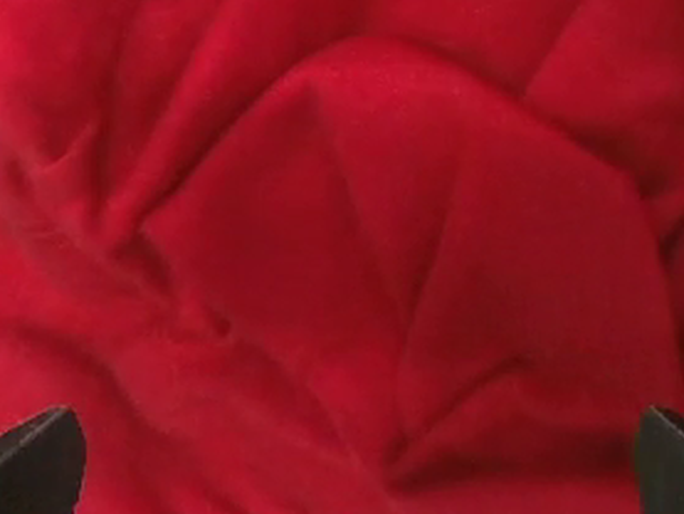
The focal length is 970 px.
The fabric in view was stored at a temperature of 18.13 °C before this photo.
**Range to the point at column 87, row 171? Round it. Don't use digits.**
seventeen centimetres

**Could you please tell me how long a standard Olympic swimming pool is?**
50 metres

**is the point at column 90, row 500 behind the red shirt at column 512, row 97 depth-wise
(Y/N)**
Y

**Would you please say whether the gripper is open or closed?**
The gripper is open.

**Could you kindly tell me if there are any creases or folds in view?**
Yes, there are.

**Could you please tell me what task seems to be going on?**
The gripper seems to be handling or about to grasp a piece of cloth.

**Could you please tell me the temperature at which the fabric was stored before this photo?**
The fabric was stored at 18.13 °C.

